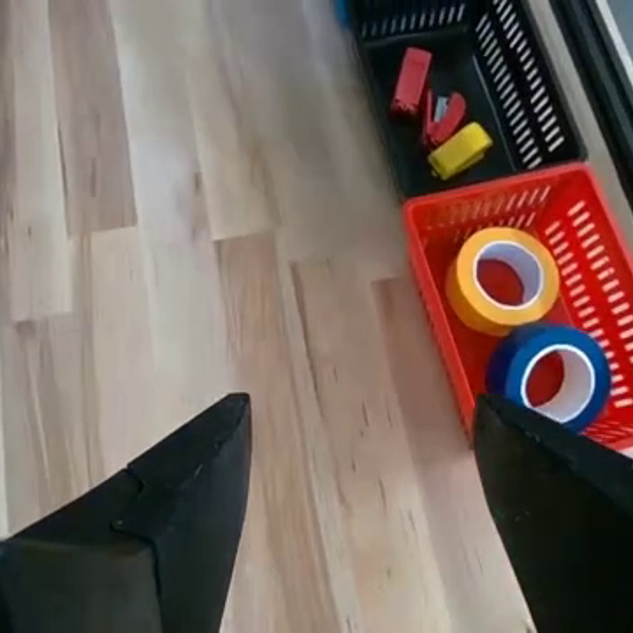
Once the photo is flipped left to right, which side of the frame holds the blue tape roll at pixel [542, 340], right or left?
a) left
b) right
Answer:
a
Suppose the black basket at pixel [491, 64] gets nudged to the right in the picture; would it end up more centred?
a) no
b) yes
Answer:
a
